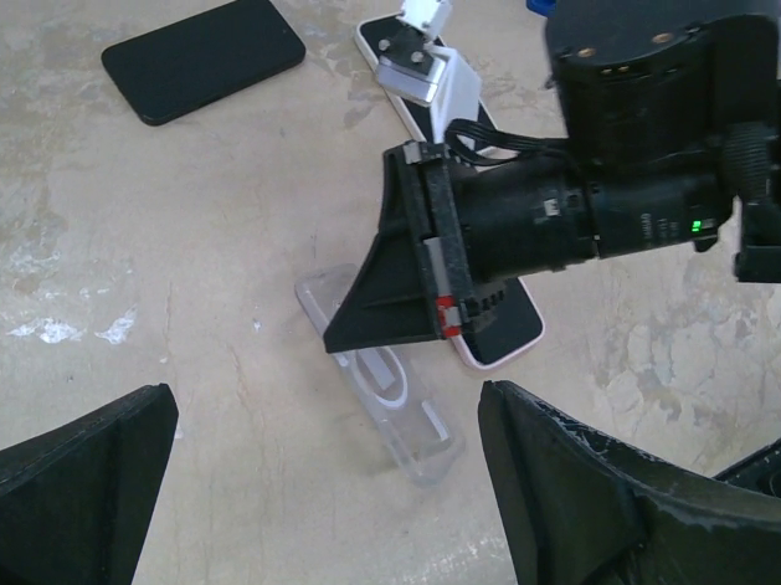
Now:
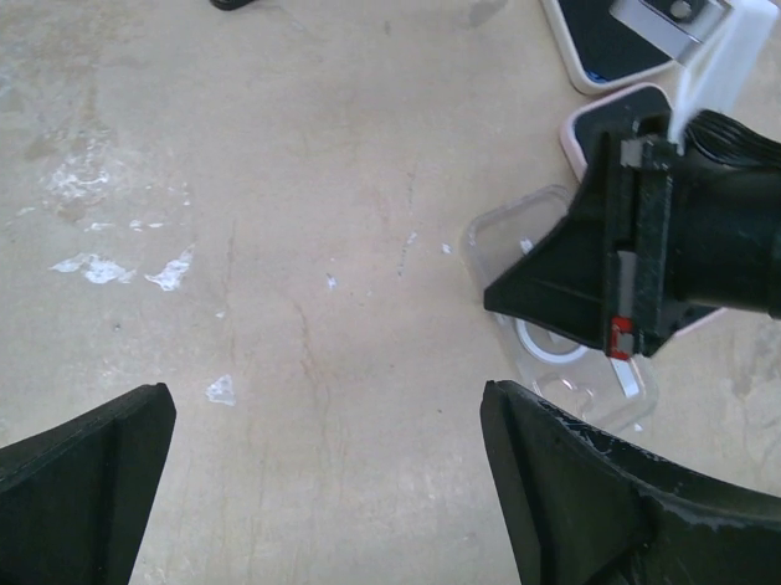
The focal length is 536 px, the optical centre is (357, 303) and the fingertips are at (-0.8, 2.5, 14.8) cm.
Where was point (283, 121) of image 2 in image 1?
[206, 203]
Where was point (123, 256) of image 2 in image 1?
[74, 318]
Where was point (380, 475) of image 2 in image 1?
[317, 486]
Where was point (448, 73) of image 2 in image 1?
[333, 162]
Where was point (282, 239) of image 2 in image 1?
[212, 294]
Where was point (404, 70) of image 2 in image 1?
[298, 161]
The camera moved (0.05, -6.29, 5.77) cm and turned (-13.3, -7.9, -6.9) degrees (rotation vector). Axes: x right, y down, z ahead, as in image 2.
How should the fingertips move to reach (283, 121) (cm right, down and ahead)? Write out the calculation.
Same point in image 1: (206, 203)
Lens distortion: small
Corrected for the turn = (206, 203) rotated by (13.3, 7.9, 6.9) degrees = (296, 57)
Shift in y = 57 - 121 = -64 px
Pixels from centre = 57 - 303 = -246 px
Depth = (focal length * move down - pixels from centre * move ahead) / shift = (536 * (-6.29) - (-246) * 5.77) / (-64) = (-3371.44 - (-1419.42)) / (-64) = -1952.02 / (-64) = 30.5 cm
Right of the camera = (x - centre x) * depth / focal length = (283 - 357) * 30.5 / 536 = -4.2 cm
Down from the camera = (y - centre y) * depth / focal length = (121 - 303) * 30.5 / 536 = -10.4 cm
Offset = (right, down, depth) - fingertips = (-4.2, -10.4, 30.5) - (-0.8, 2.5, 14.8) = (-3.4, -12.9, 15.7) cm
Would closing now pinch that exact spot? no
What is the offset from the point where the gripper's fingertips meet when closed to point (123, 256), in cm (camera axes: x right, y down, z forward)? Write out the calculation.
Same point in image 1: (74, 318)
Lens distortion: small
Corrected for the turn = (74, 318) rotated by (13.3, 7.9, 6.9) degrees = (164, 166)
Shift in y = 166 - 256 = -90 px
Pixels from centre = 166 - 303 = -137 px
Depth = (focal length * move down - pixels from centre * move ahead) / shift = (536 * (-6.29) - (-137) * 5.77) / (-90) = (-3371.44 - (-790.49)) / (-90) = -2580.95 / (-90) = 28.7 cm
Right of the camera = (x - centre x) * depth / focal length = (123 - 357) * 28.7 / 536 = -12.5 cm
Down from the camera = (y - centre y) * depth / focal length = (256 - 303) * 28.7 / 536 = -2.5 cm
Offset = (right, down, depth) - fingertips = (-12.5, -2.5, 28.7) - (-0.8, 2.5, 14.8) = (-11.7, -5.0, 13.9) cm
Would closing now pinch that exact spot? no
